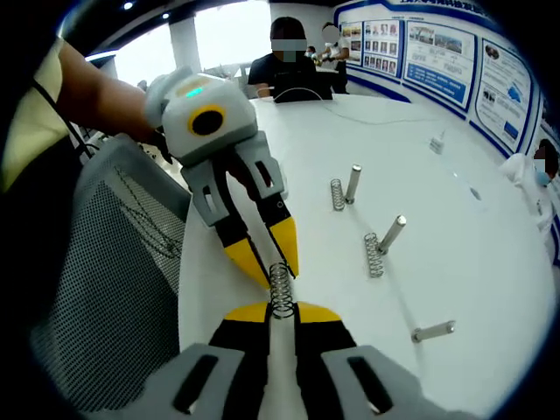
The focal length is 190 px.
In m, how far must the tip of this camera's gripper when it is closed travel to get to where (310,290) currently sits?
0.06

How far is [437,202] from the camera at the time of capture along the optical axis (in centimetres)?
24.1

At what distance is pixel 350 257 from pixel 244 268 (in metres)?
0.12

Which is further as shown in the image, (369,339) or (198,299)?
(198,299)

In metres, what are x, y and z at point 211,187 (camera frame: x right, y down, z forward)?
(-0.061, -0.024, 0.147)

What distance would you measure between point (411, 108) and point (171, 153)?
104.2 cm

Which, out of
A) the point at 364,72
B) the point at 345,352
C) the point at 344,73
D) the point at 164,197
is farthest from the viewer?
the point at 364,72

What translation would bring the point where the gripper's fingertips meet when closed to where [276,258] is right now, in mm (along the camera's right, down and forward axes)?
(-12, -14, 76)

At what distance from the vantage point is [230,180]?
29.5cm

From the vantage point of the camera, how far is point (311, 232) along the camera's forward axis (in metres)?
0.22

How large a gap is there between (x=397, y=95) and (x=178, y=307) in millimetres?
3320

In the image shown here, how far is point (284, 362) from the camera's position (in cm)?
12.9

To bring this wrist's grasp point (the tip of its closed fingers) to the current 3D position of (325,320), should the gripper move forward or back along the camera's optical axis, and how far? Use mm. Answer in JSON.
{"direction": "back", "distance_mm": 48}

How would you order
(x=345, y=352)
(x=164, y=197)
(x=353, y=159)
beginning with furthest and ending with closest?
(x=353, y=159), (x=164, y=197), (x=345, y=352)

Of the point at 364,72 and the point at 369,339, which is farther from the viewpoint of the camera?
the point at 364,72

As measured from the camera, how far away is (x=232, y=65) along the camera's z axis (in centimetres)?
301.7

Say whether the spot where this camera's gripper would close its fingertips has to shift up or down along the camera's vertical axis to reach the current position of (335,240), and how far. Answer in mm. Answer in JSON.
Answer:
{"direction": "up", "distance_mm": 33}

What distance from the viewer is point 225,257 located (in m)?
0.20

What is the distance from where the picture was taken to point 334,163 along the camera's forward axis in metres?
0.31

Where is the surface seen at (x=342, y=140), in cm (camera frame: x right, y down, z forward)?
(13.2, -16.7, 37.1)

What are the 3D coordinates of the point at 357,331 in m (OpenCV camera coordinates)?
(0.072, 0.112, 0.142)

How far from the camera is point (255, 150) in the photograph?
0.503ft

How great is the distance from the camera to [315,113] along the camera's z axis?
492mm

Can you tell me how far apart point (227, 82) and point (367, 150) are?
327 mm

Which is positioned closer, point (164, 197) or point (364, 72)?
point (164, 197)

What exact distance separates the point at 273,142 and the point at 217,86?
11.38 inches

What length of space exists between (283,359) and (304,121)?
1.651 feet
